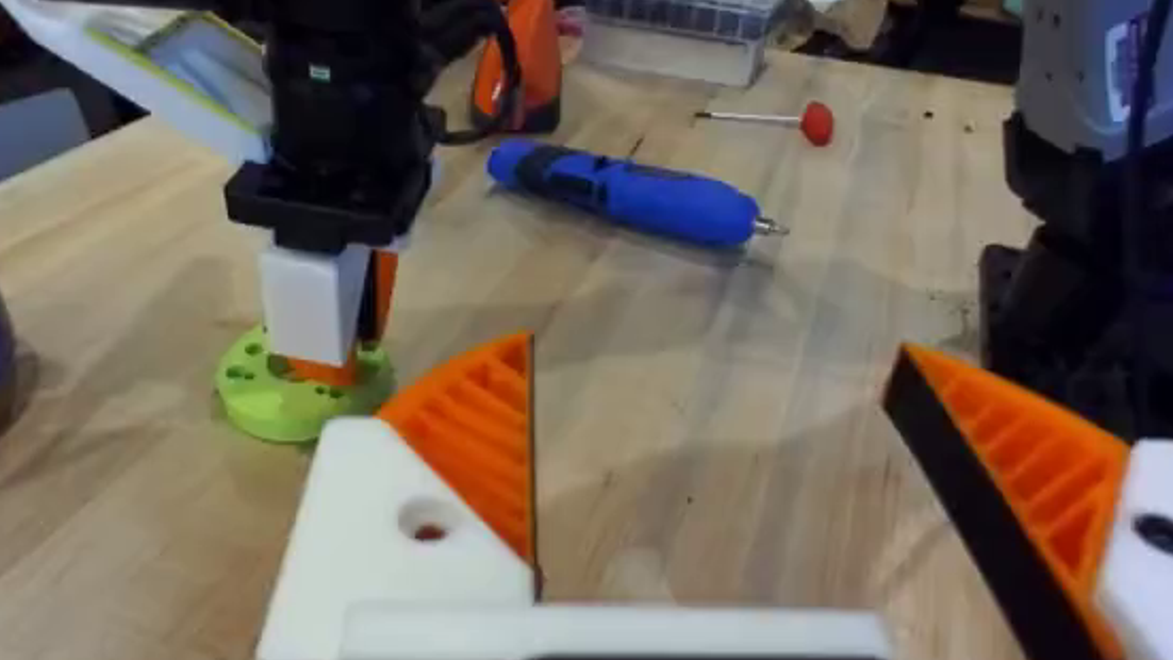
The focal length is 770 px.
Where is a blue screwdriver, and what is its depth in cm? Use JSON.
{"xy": [688, 207], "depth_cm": 52.8}
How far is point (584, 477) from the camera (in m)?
0.377
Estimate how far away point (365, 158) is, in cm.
29.6
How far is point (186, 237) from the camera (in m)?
0.542
